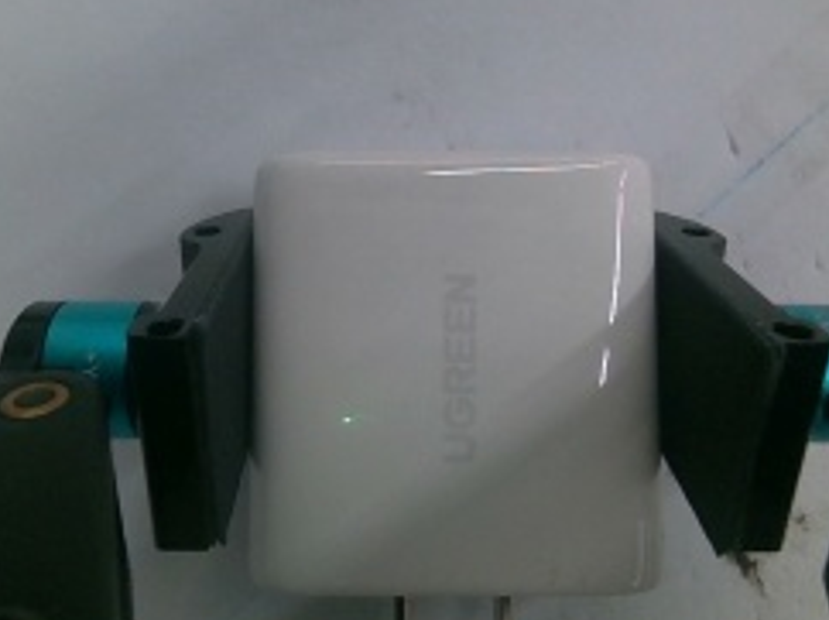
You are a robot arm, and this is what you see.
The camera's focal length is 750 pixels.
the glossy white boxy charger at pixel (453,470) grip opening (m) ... 0.044
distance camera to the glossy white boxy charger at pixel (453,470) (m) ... 0.081
